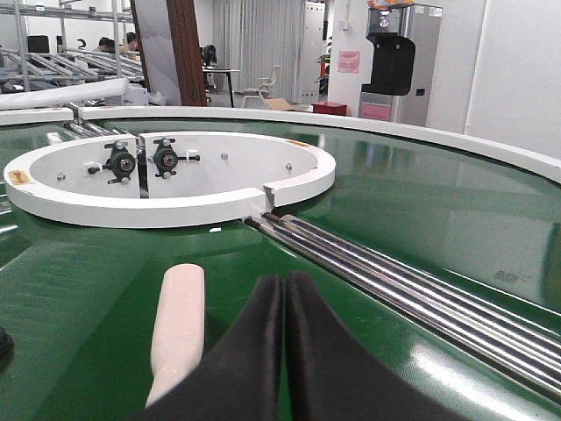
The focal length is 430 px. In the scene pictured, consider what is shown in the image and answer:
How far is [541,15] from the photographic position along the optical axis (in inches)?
118.06

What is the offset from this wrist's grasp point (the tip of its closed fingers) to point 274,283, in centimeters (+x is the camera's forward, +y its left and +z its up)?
(0.2, 0.2, 0.5)

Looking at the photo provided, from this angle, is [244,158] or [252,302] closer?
[252,302]

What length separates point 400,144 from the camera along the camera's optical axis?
1343 millimetres

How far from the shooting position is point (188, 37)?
6.580 feet

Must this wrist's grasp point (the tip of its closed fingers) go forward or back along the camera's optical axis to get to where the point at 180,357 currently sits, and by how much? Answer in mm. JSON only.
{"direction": "forward", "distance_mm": 170}

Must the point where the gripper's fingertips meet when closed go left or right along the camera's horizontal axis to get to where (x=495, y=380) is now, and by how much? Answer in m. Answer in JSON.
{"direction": "right", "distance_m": 0.178}

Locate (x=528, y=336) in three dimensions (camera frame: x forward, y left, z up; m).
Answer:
(0.424, -0.239, -0.136)

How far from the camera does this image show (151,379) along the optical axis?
1.156ft

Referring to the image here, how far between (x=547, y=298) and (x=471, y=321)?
0.12m

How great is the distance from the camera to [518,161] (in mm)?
1092

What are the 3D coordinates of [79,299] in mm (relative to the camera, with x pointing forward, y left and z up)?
(457, 212, -109)

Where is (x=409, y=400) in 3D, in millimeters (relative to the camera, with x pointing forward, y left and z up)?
(62, -18, -29)

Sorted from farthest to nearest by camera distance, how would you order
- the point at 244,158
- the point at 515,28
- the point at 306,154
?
1. the point at 515,28
2. the point at 244,158
3. the point at 306,154

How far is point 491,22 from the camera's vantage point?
3.25m

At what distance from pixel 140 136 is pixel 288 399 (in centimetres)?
90.1

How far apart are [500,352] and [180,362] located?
29.1cm

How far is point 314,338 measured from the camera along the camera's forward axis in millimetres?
83

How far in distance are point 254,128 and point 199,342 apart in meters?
1.27

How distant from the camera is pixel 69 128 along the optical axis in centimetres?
135.4

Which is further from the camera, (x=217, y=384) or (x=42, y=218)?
(x=42, y=218)

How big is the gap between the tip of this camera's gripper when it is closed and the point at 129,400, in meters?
0.27

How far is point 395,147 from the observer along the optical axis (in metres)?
1.28

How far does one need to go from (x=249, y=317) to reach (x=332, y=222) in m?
0.62

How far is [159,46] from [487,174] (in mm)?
1699

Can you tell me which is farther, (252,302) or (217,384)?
(252,302)

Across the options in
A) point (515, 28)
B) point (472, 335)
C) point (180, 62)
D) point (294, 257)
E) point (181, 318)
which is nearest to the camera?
point (181, 318)
